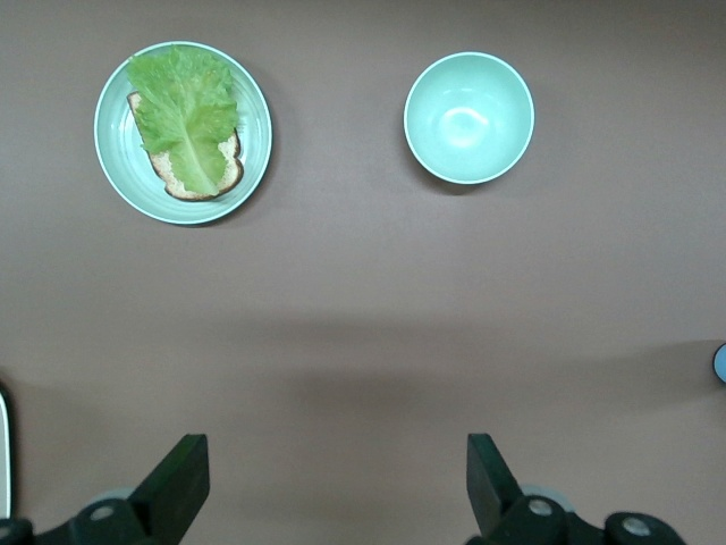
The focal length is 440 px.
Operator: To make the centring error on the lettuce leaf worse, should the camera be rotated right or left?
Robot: Right.
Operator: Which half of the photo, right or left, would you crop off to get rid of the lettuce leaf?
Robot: Left.
